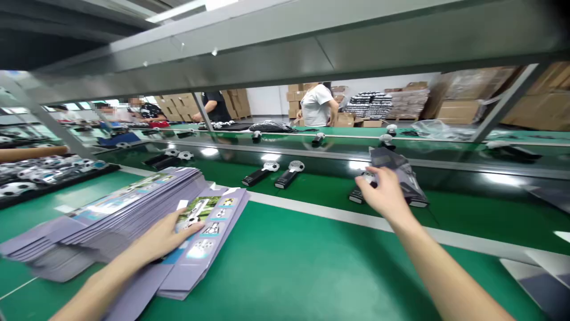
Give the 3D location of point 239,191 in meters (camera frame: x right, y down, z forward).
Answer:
(-0.154, 0.135, 0.429)

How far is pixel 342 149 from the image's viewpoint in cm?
136.5

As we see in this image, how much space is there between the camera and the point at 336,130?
4.739ft

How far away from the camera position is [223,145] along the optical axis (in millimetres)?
1493

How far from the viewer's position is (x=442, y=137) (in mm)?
920

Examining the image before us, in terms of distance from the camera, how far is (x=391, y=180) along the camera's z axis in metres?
0.267

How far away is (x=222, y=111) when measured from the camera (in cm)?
197.0

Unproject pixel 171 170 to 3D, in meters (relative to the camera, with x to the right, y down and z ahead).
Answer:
(-0.386, 0.056, 0.453)

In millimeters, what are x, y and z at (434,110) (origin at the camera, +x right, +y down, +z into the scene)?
(5221, -2285, 4985)

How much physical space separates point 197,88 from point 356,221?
1652 mm

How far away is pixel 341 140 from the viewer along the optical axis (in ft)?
3.968

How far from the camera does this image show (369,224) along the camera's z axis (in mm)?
313

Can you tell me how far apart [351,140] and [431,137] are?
1.653 feet

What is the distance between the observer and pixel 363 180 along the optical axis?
285mm
